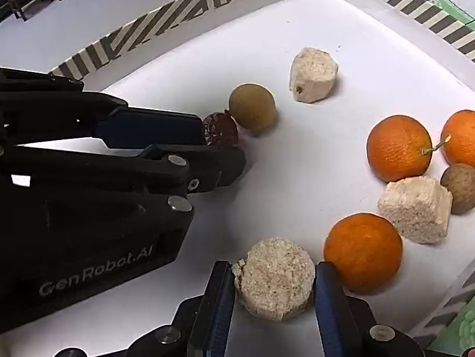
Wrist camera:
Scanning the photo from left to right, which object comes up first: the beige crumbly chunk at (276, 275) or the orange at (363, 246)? The beige crumbly chunk.
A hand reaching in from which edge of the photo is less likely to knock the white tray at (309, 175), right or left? Left.
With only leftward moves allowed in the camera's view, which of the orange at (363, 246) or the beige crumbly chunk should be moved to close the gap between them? The orange.
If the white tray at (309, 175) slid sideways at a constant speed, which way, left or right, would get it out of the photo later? Left.
